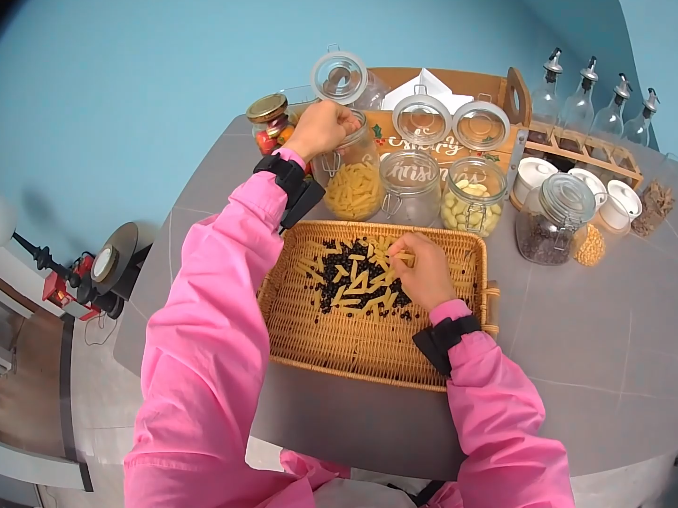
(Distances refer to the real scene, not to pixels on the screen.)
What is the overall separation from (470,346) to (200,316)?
28.6 cm

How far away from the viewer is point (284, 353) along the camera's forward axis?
0.441 meters

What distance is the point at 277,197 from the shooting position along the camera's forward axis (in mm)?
302

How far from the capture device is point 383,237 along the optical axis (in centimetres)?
48.3

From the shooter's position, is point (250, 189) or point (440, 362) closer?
point (250, 189)

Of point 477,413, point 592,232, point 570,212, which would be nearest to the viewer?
point 477,413

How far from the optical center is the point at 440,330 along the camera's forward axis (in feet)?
1.076

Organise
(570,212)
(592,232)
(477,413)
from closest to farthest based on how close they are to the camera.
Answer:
(477,413)
(570,212)
(592,232)

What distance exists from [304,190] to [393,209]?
0.486ft

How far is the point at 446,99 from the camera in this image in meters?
0.500

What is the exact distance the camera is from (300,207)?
0.352m

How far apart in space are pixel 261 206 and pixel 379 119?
28.8 centimetres

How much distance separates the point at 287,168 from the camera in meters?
0.303

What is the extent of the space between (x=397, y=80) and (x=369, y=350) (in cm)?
55.2

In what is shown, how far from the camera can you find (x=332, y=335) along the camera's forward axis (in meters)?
0.443

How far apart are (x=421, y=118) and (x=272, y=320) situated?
0.419 metres

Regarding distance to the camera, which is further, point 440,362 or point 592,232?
point 592,232

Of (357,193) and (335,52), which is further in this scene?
(357,193)

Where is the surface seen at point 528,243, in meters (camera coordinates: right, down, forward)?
(0.329, -0.023, 0.425)

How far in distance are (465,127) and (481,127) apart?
0.027 meters

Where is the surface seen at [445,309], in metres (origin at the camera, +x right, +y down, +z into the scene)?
(0.126, 0.065, 0.321)

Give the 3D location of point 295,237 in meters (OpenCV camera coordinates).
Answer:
(-0.084, -0.031, 0.548)

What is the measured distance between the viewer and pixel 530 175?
43.3 centimetres
